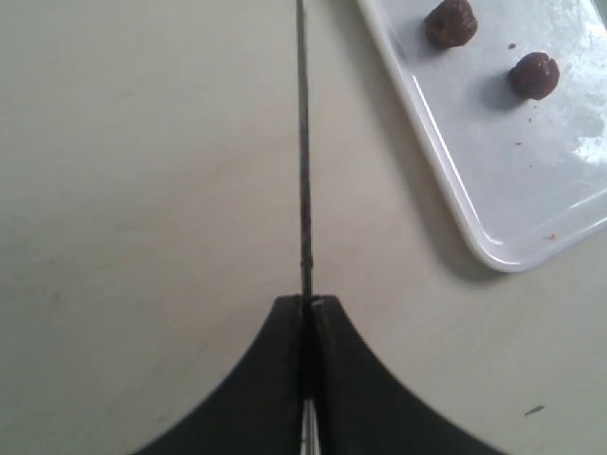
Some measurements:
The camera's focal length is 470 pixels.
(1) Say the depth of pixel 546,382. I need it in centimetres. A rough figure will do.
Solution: ~27 cm
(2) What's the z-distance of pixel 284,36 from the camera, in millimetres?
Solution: ~264 mm
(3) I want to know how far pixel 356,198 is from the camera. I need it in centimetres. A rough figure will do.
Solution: ~26 cm
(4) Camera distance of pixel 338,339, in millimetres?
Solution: ~92 mm
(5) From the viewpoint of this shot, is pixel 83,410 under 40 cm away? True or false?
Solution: true
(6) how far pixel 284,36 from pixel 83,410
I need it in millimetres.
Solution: ~214 mm
